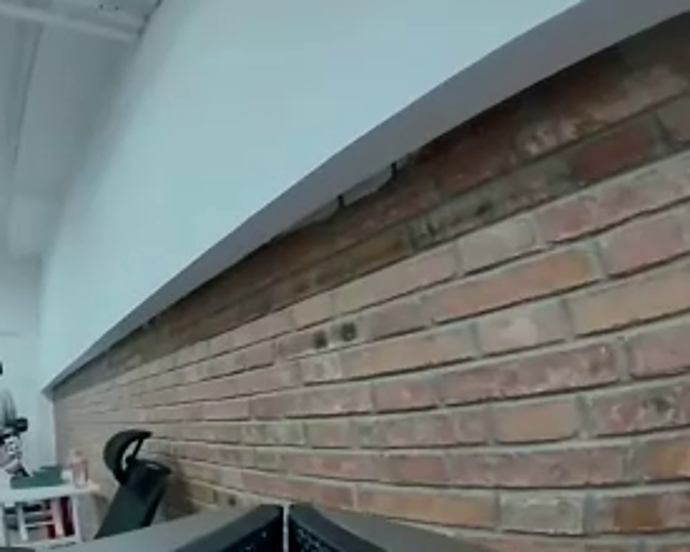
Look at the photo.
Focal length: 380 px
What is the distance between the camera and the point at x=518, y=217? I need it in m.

0.494 metres

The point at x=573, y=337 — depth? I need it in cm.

42.7 centimetres

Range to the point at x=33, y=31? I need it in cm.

149.9 centimetres

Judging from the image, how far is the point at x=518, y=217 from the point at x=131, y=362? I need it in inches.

60.0 inches

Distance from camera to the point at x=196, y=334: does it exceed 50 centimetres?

yes

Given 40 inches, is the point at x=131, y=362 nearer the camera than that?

no

